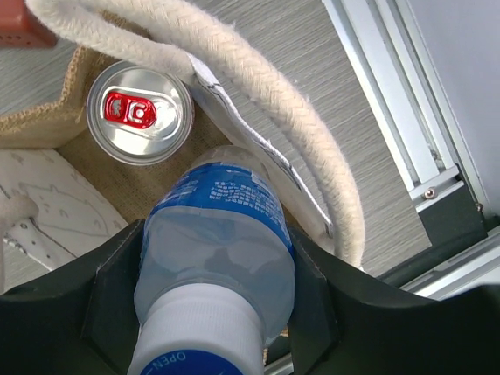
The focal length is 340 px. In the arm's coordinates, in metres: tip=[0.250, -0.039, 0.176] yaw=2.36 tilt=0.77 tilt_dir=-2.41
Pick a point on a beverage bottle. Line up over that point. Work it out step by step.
Beverage bottle: at (215, 290)
Going straight down, the gripper lands at: (215, 231)
Error right in the image ≈ -0.002 m
Error up in the image ≈ -0.001 m
Image right, in the arm's axes = (cos(yaw), sin(yaw)) = (cos(2.36), sin(2.36)) = (-0.710, 0.704)
Image up, in the arm's axes = (-sin(yaw), cos(yaw)) = (-0.704, -0.710)
Move = error right · image right + error up · image up = -0.002 · (-0.710, 0.704) + (-0.001) · (-0.704, -0.710) = (0.002, -0.001) m
Target = tip + move = (0.250, -0.039) + (0.002, -0.001) = (0.252, -0.040) m
Distance to move = √(0.002² + (-0.001)²) = 0.002 m
Already lined up (within 0.02 m)? 0.002 < 0.02, so yes
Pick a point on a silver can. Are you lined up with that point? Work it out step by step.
Silver can: at (139, 107)
Going straight down, the gripper lands at: (215, 231)
Error right in the image ≈ -0.036 m
Error up in the image ≈ 0.056 m
Image right, in the arm's axes = (cos(yaw), sin(yaw)) = (cos(2.36), sin(2.36)) = (-0.710, 0.704)
Image up, in the arm's axes = (-sin(yaw), cos(yaw)) = (-0.704, -0.710)
Move = error right · image right + error up · image up = -0.036 · (-0.710, 0.704) + 0.056 · (-0.704, -0.710) = (-0.014, -0.065) m
Target = tip + move = (0.250, -0.039) + (-0.014, -0.065) = (0.236, -0.104) m
Distance to move = √((-0.014)² + (-0.065)²) = 0.066 m
Lined up (within 0.02 m)? 0.066 ≥ 0.02, so no
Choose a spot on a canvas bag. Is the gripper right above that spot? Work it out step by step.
Canvas bag: at (61, 221)
Going straight down, the gripper lands at: (215, 231)
Error right in the image ≈ -0.087 m
Error up in the image ≈ -0.006 m, after correcting for the viewing angle (in raw pixels, the point is above the landing spot)
Image right, in the arm's axes = (cos(yaw), sin(yaw)) = (cos(2.36), sin(2.36)) = (-0.710, 0.704)
Image up, in the arm's axes = (-sin(yaw), cos(yaw)) = (-0.704, -0.710)
Move = error right · image right + error up · image up = -0.087 · (-0.710, 0.704) + (-0.006) · (-0.704, -0.710) = (0.066, -0.057) m
Target = tip + move = (0.250, -0.039) + (0.066, -0.057) = (0.316, -0.096) m
Distance to move = √(0.066² + (-0.057)²) = 0.087 m
Lined up (within 0.02 m)? 0.087 ≥ 0.02, so no
